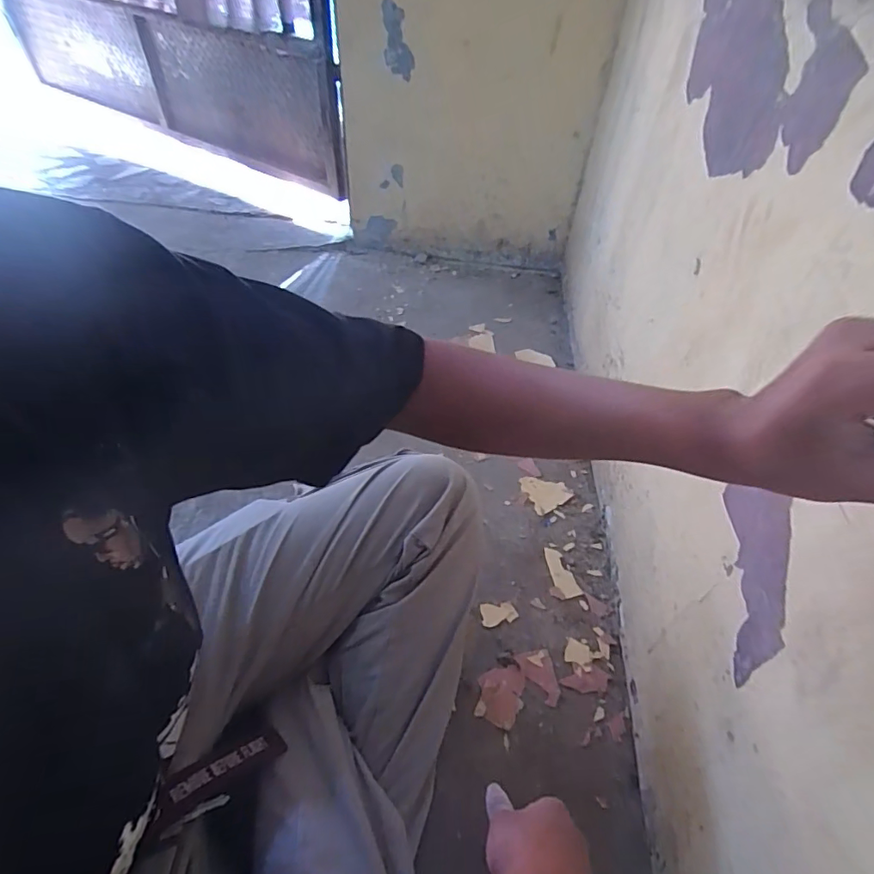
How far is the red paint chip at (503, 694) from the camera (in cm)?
67.2
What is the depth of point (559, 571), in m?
0.790
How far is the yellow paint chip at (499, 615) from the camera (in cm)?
74.2
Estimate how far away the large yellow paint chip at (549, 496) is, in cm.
90.8
